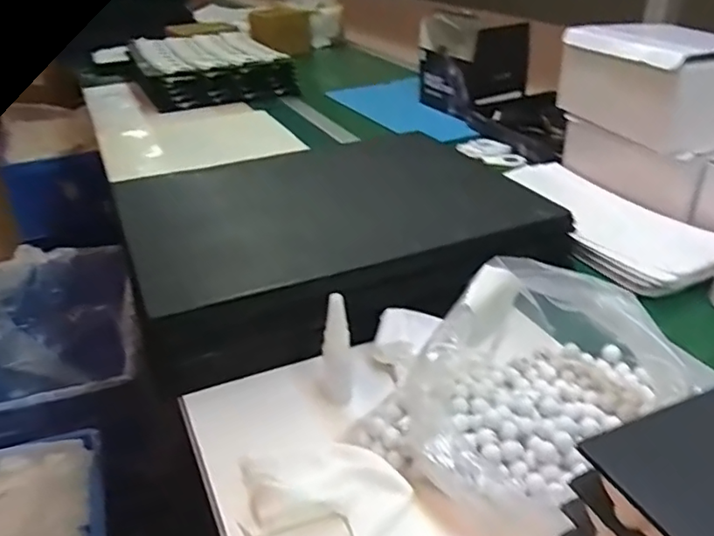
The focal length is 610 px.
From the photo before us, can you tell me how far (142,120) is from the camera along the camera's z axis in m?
1.453

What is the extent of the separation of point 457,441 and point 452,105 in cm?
104.1

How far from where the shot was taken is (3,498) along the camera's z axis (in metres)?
0.795

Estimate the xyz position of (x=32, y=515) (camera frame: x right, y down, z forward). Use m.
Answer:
(-0.410, 0.313, 0.769)

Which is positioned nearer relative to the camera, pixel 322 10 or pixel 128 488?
pixel 128 488

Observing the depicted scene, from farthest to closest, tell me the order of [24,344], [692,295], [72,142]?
[72,142] > [24,344] > [692,295]

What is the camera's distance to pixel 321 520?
0.456m

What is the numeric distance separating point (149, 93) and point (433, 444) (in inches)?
57.50

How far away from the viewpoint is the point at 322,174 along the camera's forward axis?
3.108 feet

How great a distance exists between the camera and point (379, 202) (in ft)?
3.276

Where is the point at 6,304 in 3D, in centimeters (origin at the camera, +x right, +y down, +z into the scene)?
(-73.2, 7.6, 126.6)

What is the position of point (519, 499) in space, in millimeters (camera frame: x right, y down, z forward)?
(124, 176, 462)

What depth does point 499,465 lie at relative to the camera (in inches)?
18.92

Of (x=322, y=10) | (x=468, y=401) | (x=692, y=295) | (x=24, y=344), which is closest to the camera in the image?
(x=468, y=401)

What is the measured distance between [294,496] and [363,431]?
0.292 ft

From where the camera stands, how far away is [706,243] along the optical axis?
92.7cm

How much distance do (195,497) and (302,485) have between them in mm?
781

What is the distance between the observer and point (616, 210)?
39.03 inches

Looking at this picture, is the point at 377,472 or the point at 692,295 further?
the point at 692,295

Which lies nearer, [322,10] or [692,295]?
[692,295]

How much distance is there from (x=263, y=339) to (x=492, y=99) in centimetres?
99.0

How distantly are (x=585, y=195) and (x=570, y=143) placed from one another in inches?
3.69

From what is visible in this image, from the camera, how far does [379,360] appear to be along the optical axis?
61.8cm
